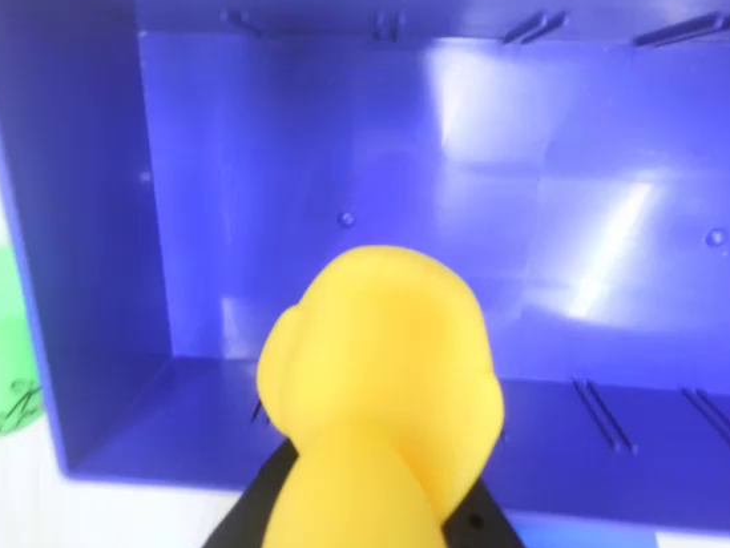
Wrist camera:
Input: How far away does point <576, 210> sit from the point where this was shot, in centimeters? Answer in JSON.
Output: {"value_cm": 14}
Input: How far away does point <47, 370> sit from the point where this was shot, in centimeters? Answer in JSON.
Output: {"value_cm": 9}
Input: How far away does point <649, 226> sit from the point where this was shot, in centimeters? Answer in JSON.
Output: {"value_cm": 14}
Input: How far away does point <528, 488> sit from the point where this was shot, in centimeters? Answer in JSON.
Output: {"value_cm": 11}
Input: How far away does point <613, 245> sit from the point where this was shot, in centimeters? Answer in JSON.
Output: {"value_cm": 14}
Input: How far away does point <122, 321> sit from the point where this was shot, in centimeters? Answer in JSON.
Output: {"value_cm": 12}
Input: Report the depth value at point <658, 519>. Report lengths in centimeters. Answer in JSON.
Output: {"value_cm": 10}
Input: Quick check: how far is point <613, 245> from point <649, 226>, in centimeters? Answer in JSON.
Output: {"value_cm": 1}
